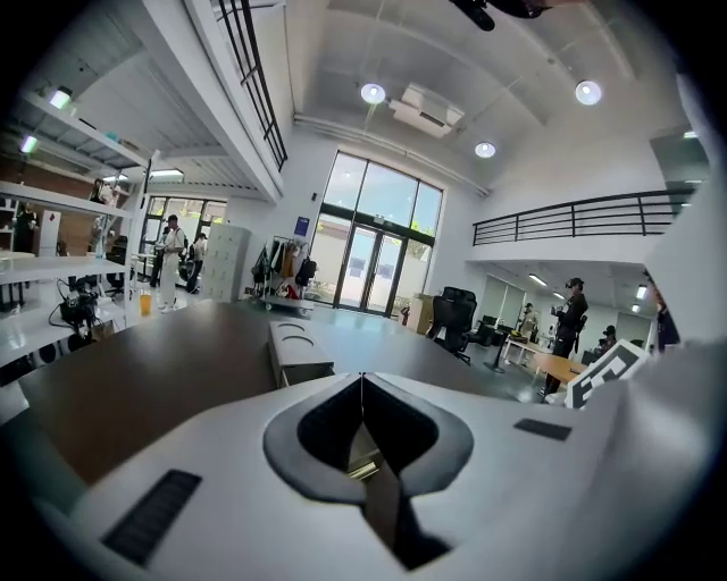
(1) Does the box at pixel <294, 344> lie farther from the camera than the surface at <358, 160>?
Options: Yes | No
Solution: No
(2) how far between the box at pixel <294, 344> and the surface at <454, 313>
Options: 364 centimeters | 630 centimeters | 122 centimeters | 210 centimeters
Solution: 210 centimeters
(3) What is the distance between the surface at <417, 297> and the surface at <387, 365>, measured point to point?
Options: 407 centimeters | 785 centimeters
Solution: 407 centimeters
(4) How much farther away does the surface at <417, 297> sit than the surface at <301, 360>?
Options: 125 centimeters | 273 centimeters | 402 centimeters | 185 centimeters
Solution: 402 centimeters
(5) Which of these two is further from the camera: the surface at <387, 365>, the surface at <241, 213>?
Options: the surface at <241, 213> | the surface at <387, 365>
Solution: the surface at <241, 213>
(6) how far away is the surface at <241, 213> from the surface at <301, 360>
Options: 205 centimeters | 494 centimeters | 132 centimeters | 318 centimeters
Solution: 494 centimeters
